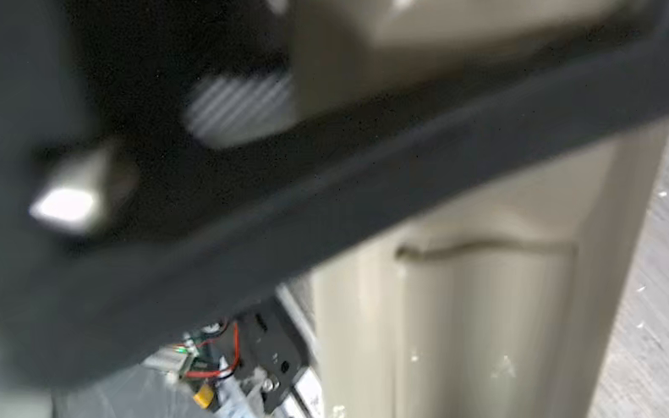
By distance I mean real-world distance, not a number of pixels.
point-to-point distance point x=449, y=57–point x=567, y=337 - 44 millimeters
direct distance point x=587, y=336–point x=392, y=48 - 51 millimeters
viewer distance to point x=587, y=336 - 80 millimeters
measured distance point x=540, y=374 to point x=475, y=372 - 10 millimeters
